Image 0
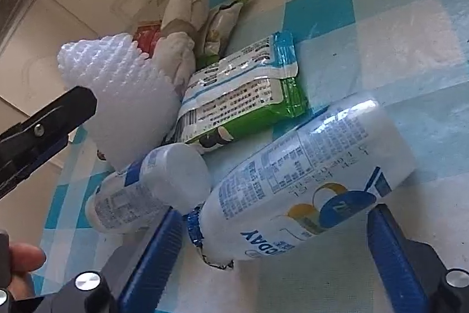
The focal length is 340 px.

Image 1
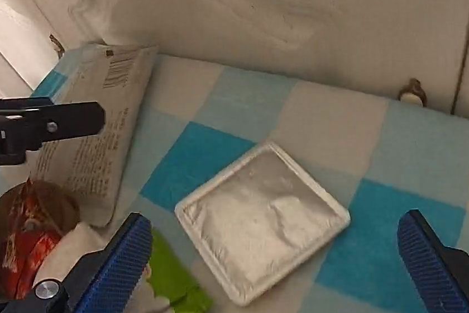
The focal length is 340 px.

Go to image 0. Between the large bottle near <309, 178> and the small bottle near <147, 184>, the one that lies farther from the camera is the small bottle.
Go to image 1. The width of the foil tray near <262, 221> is 0.07 m.
